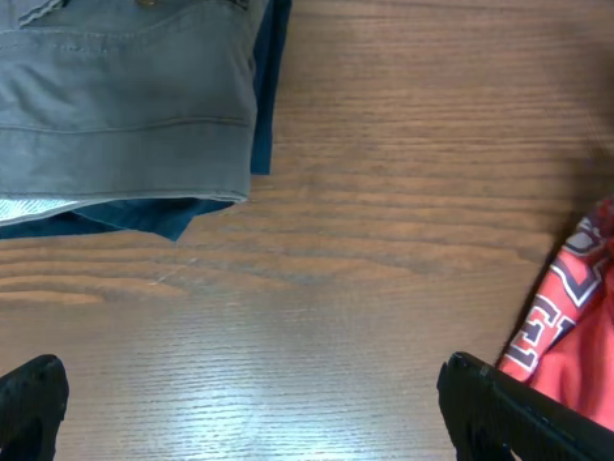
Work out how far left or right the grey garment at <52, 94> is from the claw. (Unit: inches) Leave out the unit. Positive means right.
-4.0
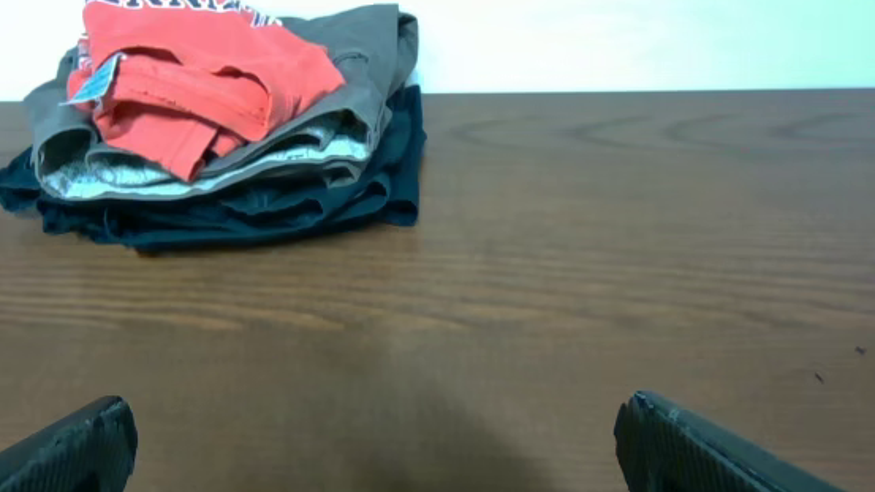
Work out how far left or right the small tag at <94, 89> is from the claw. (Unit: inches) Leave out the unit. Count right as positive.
-6.3
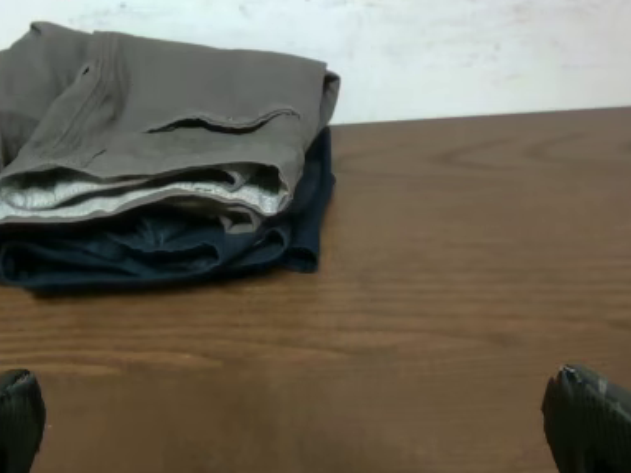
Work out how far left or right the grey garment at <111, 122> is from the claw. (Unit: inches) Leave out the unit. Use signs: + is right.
-5.7
